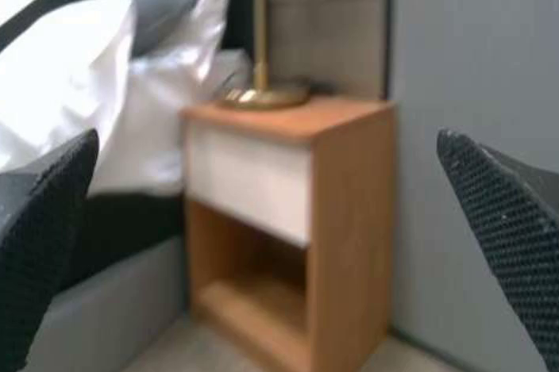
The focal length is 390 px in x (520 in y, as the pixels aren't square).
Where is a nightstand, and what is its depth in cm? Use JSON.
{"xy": [291, 188], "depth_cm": 71.5}
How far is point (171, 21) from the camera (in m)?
0.925
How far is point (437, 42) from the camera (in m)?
0.784
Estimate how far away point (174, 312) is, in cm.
99.3
